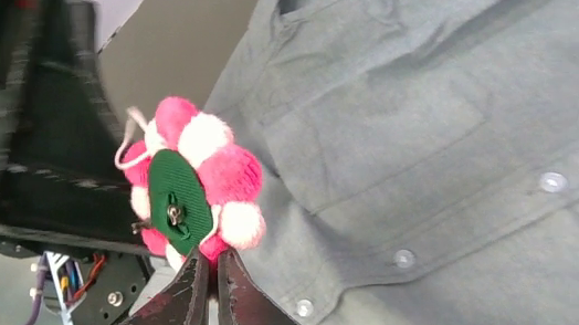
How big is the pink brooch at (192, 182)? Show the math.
Actual size ≈ 5.6 cm
Edge pixels: (168, 97), (215, 260)
Size in the image = √((215 - 168)² + (260 - 97)²) = 170 px
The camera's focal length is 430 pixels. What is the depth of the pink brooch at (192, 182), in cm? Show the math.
Depth = focal length × actual size / size in the image = 430 × 5.6 / 170 = 14.2 cm
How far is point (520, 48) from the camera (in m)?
0.267
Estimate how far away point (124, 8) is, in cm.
58.1
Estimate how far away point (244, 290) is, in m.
0.103
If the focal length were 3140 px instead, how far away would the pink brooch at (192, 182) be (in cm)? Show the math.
Depth = focal length × actual size / size in the image = 3140 × 5.6 / 170 = 103.4 cm
